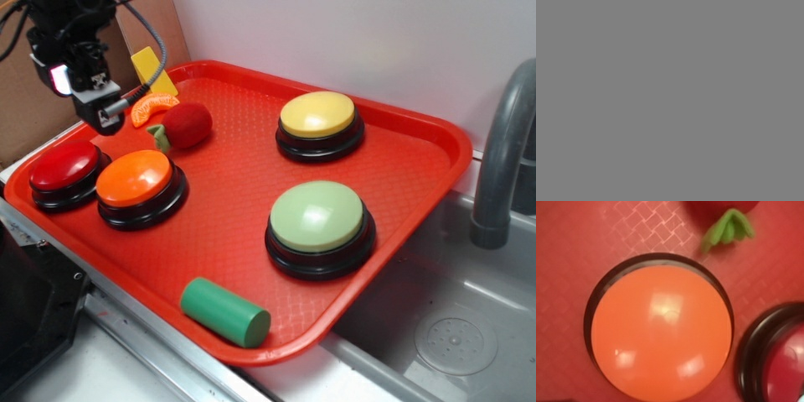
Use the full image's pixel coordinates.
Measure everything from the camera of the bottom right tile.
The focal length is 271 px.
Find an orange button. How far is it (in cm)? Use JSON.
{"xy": [661, 335], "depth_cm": 13.4}
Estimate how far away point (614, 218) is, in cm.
15.7
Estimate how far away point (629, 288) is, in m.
0.131
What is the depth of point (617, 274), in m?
0.140
